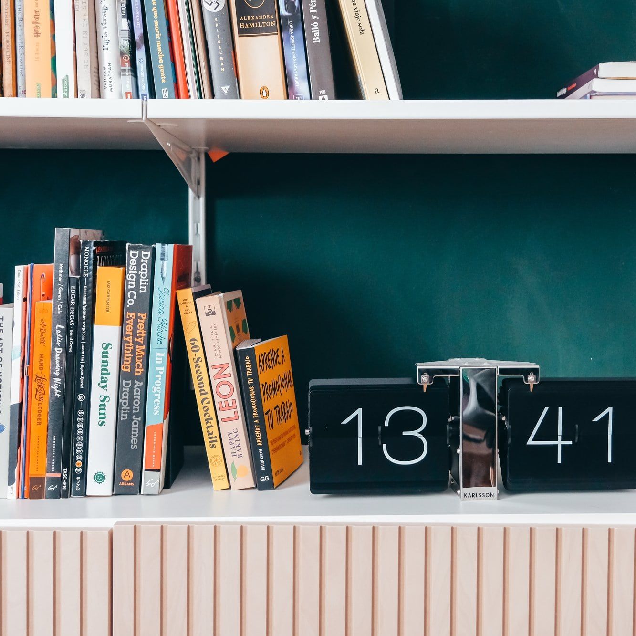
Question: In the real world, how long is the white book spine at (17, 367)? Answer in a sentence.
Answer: I'd put the white book spine at (17, 367) at 9.5 inches.

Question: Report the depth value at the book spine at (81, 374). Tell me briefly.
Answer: 34.8 inches from the camera.

